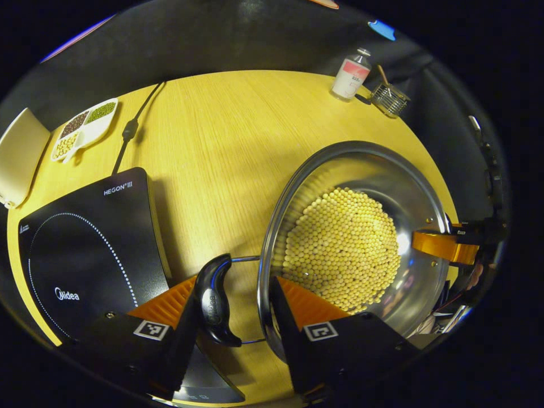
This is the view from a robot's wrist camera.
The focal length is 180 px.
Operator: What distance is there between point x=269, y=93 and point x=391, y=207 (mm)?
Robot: 298
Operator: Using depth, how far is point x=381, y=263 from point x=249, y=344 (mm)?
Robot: 183
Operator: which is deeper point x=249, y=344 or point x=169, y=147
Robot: point x=169, y=147
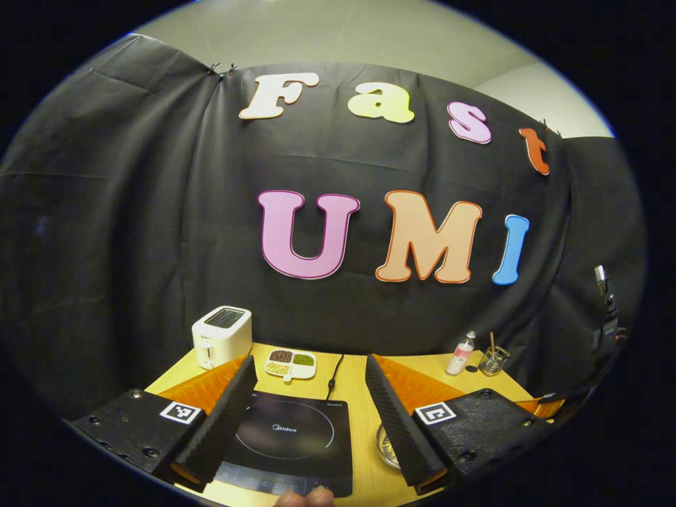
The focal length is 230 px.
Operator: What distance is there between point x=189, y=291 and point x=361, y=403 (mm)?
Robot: 696
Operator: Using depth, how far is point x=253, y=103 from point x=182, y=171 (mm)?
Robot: 378
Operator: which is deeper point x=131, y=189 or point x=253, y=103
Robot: point x=253, y=103
